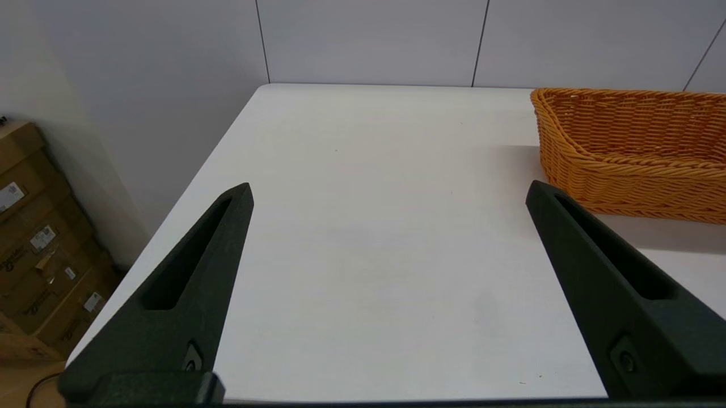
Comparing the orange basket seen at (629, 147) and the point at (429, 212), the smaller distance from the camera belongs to the point at (429, 212).
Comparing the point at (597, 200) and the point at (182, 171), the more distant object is the point at (182, 171).
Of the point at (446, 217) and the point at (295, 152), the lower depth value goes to the point at (446, 217).
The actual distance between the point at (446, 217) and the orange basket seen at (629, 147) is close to 0.324 m.
